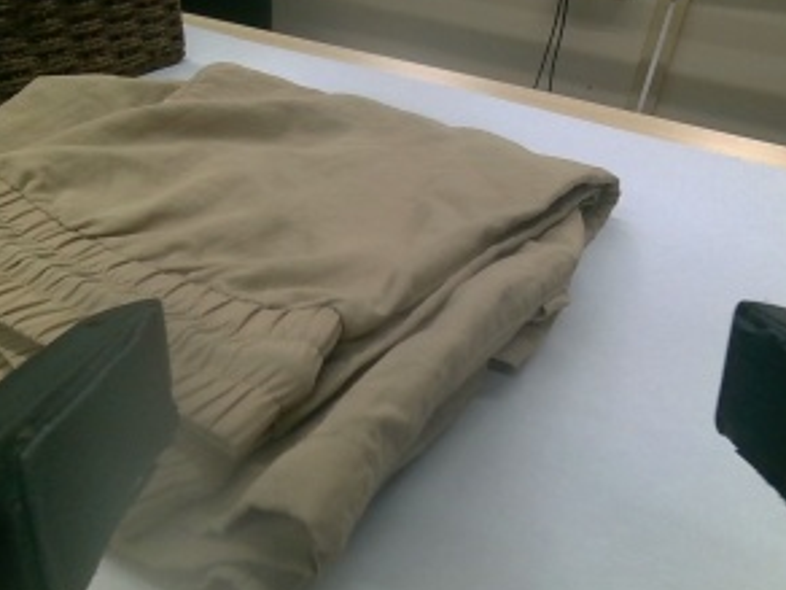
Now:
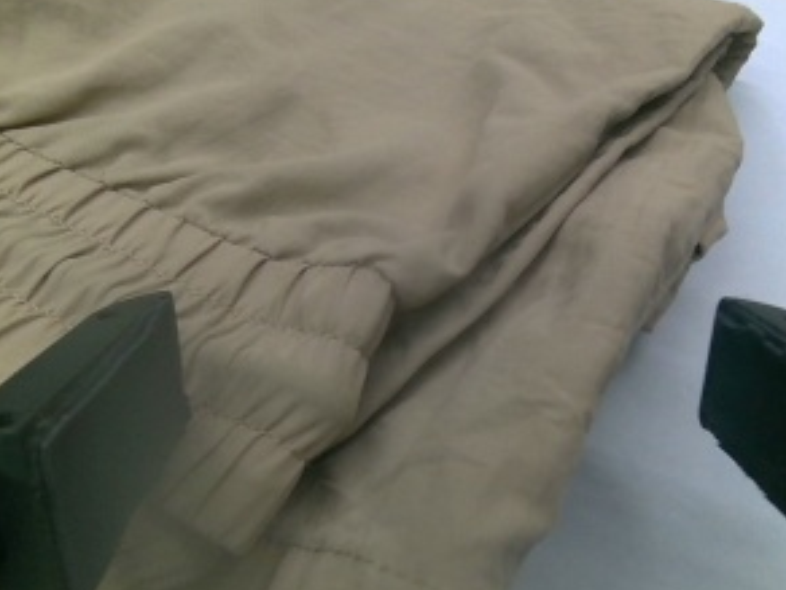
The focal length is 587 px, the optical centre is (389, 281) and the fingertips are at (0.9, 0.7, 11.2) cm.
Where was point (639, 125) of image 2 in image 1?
[511, 237]
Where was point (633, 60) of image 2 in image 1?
[514, 200]
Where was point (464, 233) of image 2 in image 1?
[388, 294]
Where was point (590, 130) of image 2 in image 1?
[471, 237]
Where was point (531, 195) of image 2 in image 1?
[431, 273]
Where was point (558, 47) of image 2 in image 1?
[470, 192]
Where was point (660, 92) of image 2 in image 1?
[526, 218]
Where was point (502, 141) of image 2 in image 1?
[420, 246]
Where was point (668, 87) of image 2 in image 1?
[531, 215]
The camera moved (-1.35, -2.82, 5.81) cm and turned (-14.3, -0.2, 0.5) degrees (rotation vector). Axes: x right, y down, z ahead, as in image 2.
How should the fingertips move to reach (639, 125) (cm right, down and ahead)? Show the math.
In image 1: (511, 237)
Lens distortion: small
Without the rotation = (511, 237) rotated by (14.3, 0.2, -0.5) degrees = (519, 82)
Parallax in x = 519 - 639 = -120 px
Pixels from centre = 519 - 389 = 130 px
Depth = (focal length × move right - pixels from centre × move ahead) / parallax = (587 × (-1.35) - 130 × 5.81) / (-120) = (-792.45 - 755.3) / (-120) = -1547.75 / (-120) = 12.9 cm
Right of the camera = (x - centre x) × depth / focal length = (639 - 389) × 12.9 / 587 = 5.5 cm
Down from the camera = (y - centre y) × depth / focal length = (125 - 281) × 12.9 / 587 = -3.4 cm
Offset = (right, down, depth) - fingertips = (5.5, -3.4, 12.9) - (0.9, 0.7, 11.2) = (4.6, -4.1, 1.7) cm
Would closing now pinch that exact spot? no
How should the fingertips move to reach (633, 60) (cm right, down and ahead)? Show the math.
In image 1: (514, 200)
Lens distortion: small
Without the rotation = (514, 200) rotated by (14.3, 0.2, -0.5) degrees = (524, 41)
Parallax in x = 524 - 633 = -109 px
Pixels from centre = 524 - 389 = 135 px
Depth = (focal length × move right - pixels from centre × move ahead) / parallax = (587 × (-1.35) - 135 × 5.81) / (-109) = (-792.45 - 784.35) / (-109) = -1576.8 / (-109) = 14.5 cm
Right of the camera = (x - centre x) × depth / focal length = (633 - 389) × 14.5 / 587 = 6.0 cm
Down from the camera = (y - centre y) × depth / focal length = (60 - 281) × 14.5 / 587 = -5.5 cm
Offset = (right, down, depth) - fingertips = (6.0, -5.5, 14.5) - (0.9, 0.7, 11.2) = (5.1, -6.2, 3.3) cm
Would closing now pinch that exact spot? no
